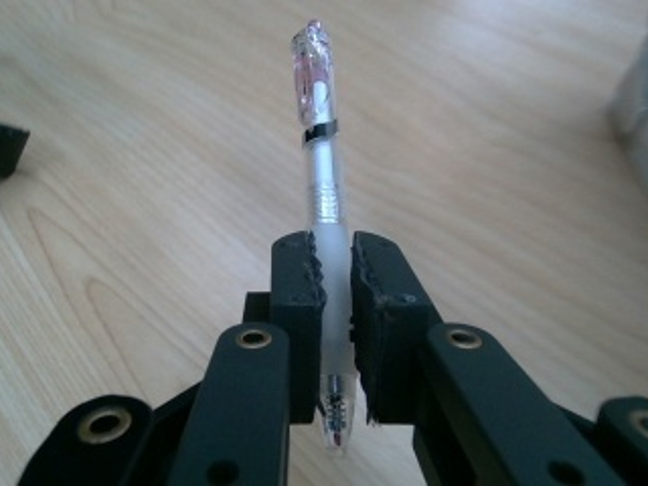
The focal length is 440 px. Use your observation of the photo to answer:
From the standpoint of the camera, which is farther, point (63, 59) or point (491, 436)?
point (63, 59)

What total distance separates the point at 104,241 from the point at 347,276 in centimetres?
12.1

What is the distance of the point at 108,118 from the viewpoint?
218 millimetres

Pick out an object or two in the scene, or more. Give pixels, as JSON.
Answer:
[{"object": "clear ballpoint pen", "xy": [320, 152]}]

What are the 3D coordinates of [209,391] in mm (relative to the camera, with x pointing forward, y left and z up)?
(60, 16, -21)

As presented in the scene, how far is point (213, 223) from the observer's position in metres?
0.182

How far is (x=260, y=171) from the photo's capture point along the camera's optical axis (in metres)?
0.200

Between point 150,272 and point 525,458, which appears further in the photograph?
point 150,272

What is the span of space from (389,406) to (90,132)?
201mm

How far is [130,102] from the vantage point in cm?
22.5

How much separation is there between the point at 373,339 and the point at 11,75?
26.7cm

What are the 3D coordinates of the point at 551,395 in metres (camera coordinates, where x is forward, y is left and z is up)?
(0.148, -0.074, -0.050)

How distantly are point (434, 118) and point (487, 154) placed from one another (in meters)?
0.033

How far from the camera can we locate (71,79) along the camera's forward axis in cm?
23.5

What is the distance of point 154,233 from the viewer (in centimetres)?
17.8

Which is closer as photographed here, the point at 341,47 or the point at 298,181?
the point at 298,181

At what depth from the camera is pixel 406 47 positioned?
0.857 ft

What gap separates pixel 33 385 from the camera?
14.1cm
